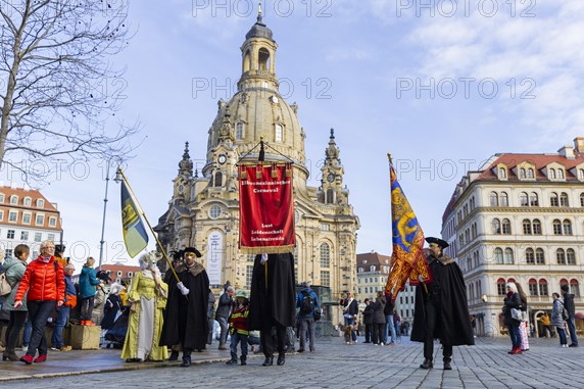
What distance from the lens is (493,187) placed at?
177 feet

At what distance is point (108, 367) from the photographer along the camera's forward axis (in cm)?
825

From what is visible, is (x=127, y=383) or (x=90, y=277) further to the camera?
(x=90, y=277)

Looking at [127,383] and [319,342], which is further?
[319,342]

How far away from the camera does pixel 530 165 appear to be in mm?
54770

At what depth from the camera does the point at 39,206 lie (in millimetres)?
75427

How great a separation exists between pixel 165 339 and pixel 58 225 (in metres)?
73.6

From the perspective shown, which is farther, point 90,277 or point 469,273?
point 469,273

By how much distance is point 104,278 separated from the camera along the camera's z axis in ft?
54.0

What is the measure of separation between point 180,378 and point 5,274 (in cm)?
525

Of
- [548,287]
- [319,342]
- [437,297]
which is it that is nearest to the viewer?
[437,297]

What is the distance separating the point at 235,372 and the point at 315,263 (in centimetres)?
6130

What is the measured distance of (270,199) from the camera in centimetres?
977

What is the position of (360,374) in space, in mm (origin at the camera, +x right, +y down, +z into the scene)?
(957, 2496, 7679)

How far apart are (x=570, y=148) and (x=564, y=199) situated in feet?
23.8

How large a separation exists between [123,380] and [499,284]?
51.0 metres

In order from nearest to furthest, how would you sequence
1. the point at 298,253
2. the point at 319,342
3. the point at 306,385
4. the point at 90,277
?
the point at 306,385, the point at 90,277, the point at 319,342, the point at 298,253

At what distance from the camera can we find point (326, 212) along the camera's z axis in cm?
7330

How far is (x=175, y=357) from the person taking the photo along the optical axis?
10036 mm

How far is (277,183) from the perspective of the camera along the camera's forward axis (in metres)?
9.84

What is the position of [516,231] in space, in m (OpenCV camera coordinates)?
(21.52, 3.53, 53.20)

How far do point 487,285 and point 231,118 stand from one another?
41751 millimetres

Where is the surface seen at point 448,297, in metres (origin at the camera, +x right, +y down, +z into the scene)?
(2.62, 1.72, 9.25)
